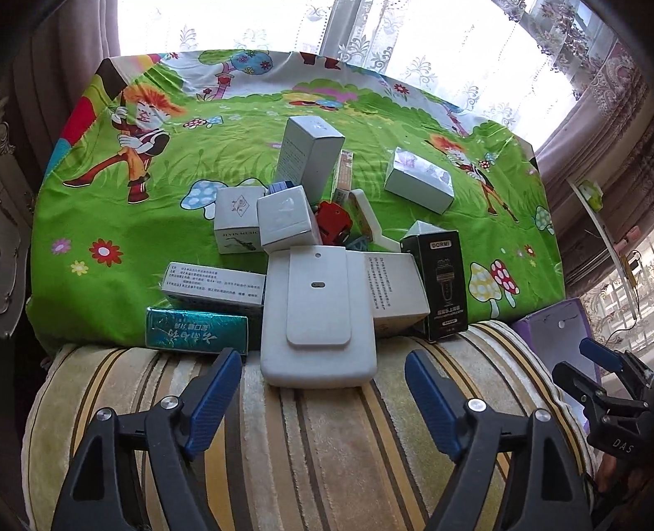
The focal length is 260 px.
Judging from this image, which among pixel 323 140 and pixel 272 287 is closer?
pixel 272 287

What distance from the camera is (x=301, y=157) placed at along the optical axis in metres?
0.206

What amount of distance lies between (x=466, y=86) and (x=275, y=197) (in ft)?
2.755

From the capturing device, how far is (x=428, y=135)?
1.610 ft

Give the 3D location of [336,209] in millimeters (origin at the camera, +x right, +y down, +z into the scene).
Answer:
(8, -45, 205)

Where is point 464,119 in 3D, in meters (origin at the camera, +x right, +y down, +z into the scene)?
(0.392, -0.422, 0.564)

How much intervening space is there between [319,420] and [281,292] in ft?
0.243

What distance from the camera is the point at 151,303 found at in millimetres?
167

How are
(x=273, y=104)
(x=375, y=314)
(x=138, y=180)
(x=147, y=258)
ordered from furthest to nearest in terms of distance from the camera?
(x=273, y=104) → (x=138, y=180) → (x=147, y=258) → (x=375, y=314)

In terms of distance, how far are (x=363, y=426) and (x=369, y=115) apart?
0.523 meters

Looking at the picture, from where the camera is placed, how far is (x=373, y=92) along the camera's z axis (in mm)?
506

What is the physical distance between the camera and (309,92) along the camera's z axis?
46.6 cm

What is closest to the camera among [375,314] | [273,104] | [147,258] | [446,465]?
[446,465]

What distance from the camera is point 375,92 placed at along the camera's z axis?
50.8 cm

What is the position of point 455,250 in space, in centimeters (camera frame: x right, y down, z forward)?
(10.1, -1.3, 18.4)

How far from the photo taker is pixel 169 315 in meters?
0.136

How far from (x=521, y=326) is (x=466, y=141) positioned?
0.504m

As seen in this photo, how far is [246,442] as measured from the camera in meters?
0.097

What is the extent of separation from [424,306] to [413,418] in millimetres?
78

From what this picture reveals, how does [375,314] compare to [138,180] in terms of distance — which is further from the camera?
[138,180]

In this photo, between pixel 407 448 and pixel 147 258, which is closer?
pixel 407 448

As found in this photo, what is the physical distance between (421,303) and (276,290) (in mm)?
99

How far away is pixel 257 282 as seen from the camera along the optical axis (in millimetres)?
165
